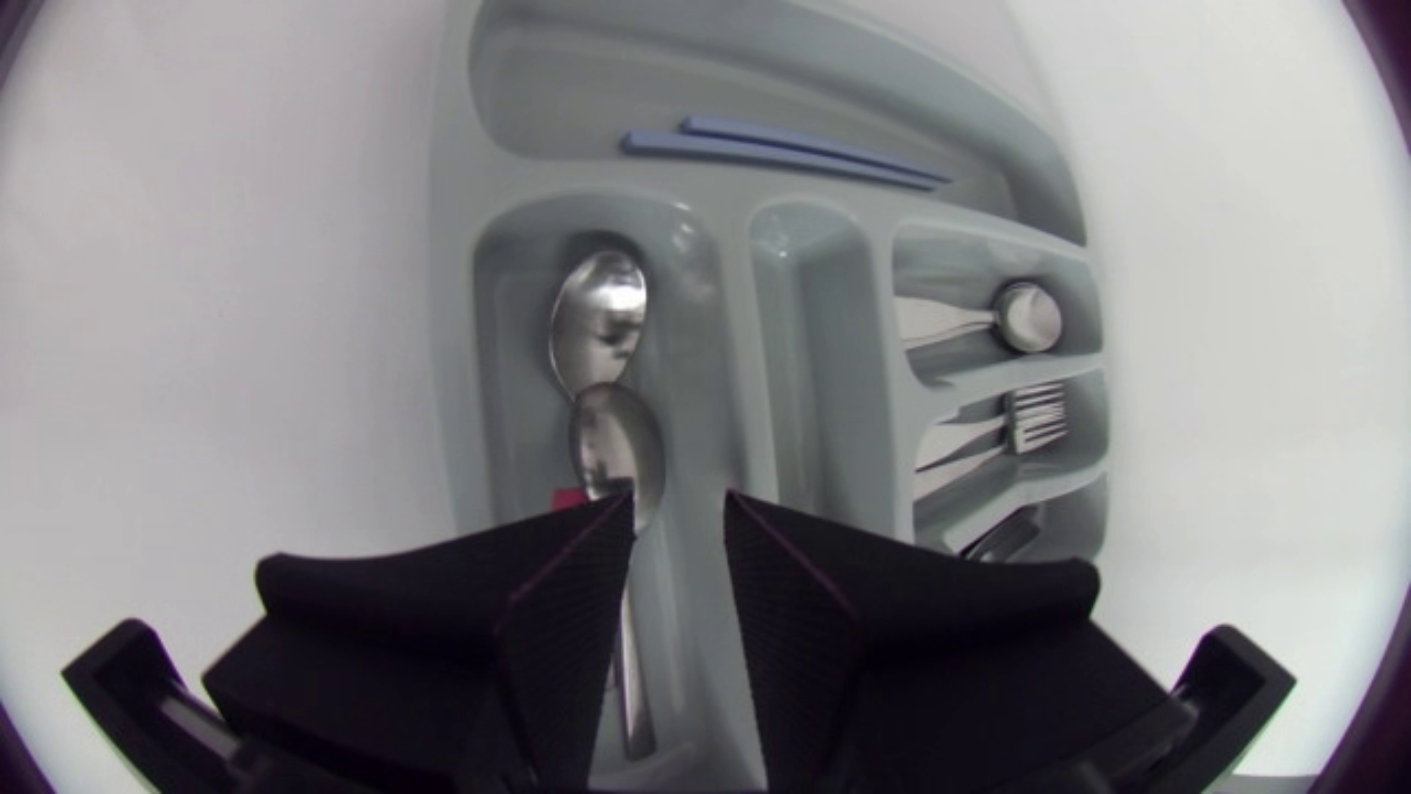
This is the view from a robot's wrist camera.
The physical width of the metal spoon at <600, 307> comes out to 1 inch.
Along the camera's viewing axis, the metal spoon at <600, 307> is 5 inches out.
